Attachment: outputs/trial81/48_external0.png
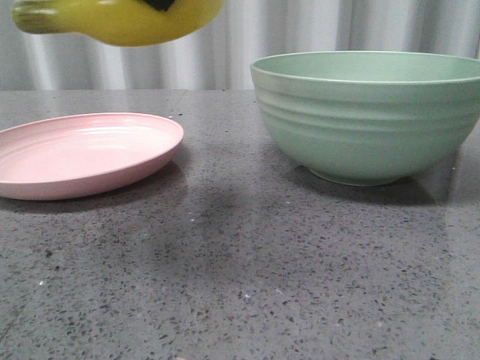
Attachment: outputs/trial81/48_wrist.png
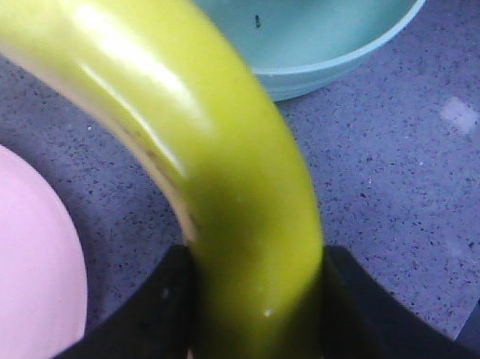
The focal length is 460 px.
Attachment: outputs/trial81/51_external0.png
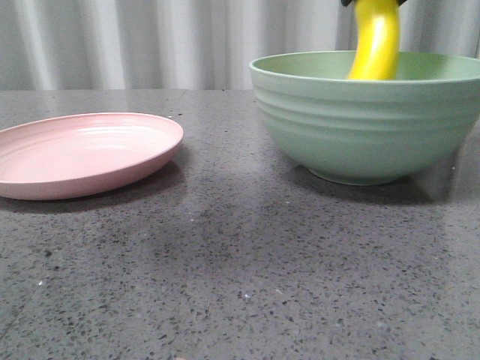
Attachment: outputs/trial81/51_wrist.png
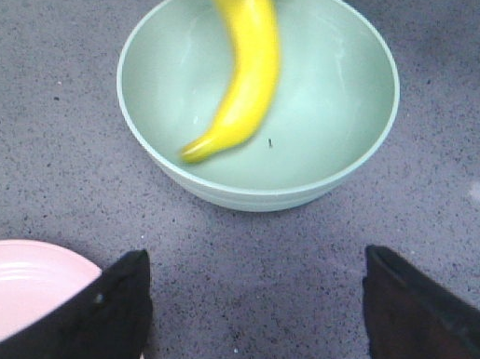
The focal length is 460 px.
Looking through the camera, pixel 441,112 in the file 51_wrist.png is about forty-two centimetres away.
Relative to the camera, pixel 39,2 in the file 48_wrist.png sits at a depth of nine centimetres.
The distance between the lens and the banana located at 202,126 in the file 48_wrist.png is nine centimetres.
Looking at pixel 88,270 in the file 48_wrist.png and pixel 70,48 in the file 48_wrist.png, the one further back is pixel 88,270 in the file 48_wrist.png.
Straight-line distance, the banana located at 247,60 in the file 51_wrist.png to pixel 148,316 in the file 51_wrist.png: twenty-seven centimetres.
